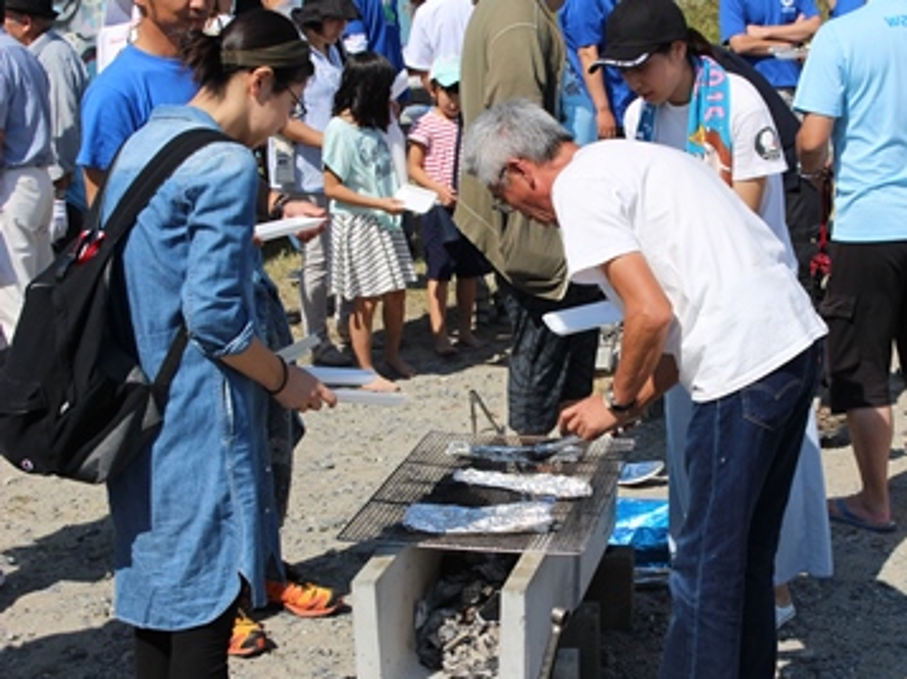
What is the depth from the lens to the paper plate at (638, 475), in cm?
606.1
